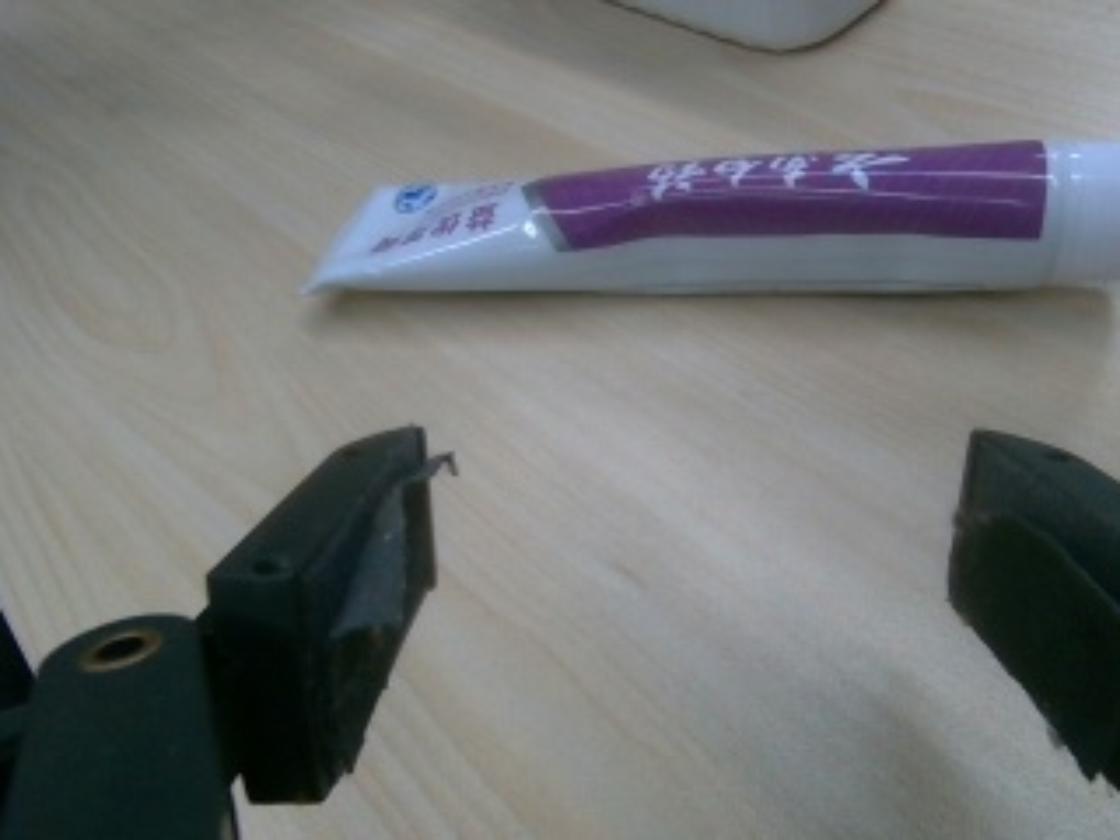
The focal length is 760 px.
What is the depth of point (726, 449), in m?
0.164
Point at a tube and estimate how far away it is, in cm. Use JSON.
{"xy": [1023, 215], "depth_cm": 14.9}
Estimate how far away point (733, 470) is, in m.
0.160
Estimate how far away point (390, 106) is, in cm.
26.6
